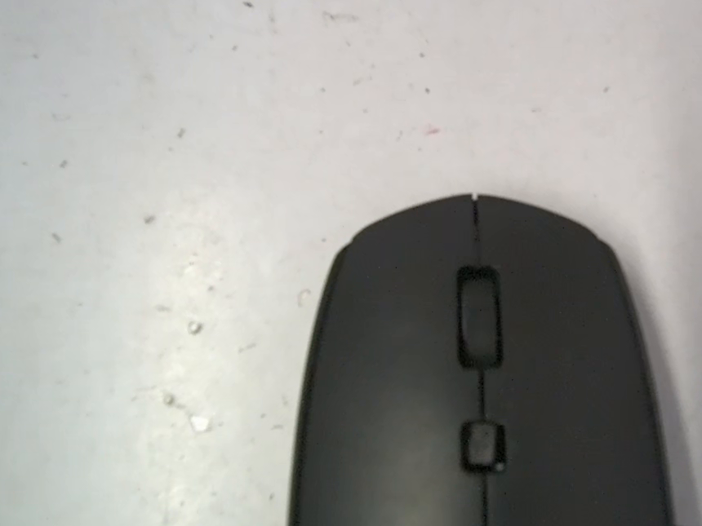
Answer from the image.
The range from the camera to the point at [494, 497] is 77 mm.
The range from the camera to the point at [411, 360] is 87 mm.
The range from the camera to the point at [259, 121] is 126 mm.
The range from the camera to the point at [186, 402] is 117 mm.
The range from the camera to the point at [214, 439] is 114 mm.
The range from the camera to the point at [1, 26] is 142 mm.
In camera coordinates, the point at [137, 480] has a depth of 115 mm.
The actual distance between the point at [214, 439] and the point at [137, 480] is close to 15 mm.
